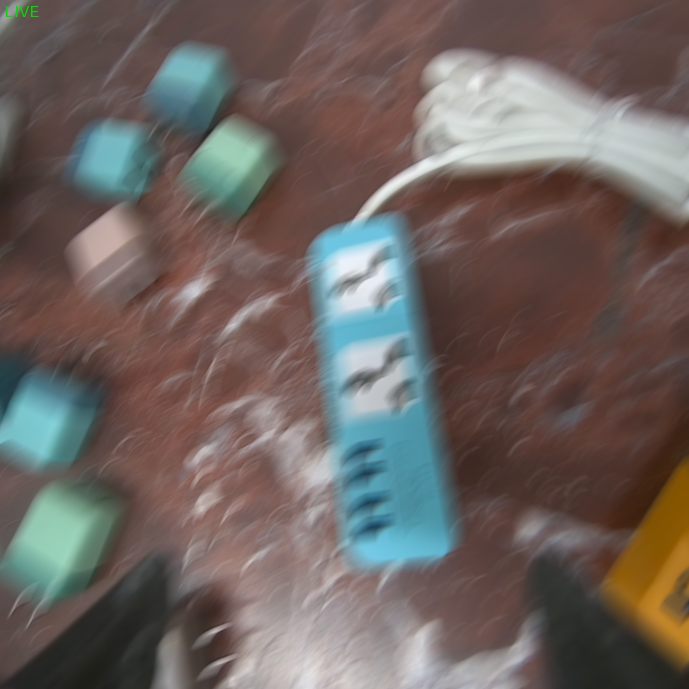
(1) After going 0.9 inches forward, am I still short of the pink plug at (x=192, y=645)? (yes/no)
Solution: Yes.
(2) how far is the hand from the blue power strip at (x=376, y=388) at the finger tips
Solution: 4.0 inches.
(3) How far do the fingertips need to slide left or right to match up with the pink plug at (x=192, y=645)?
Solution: Left by 3.1 inches.
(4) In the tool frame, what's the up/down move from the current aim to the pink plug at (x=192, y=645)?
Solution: Down by 4.8 inches.
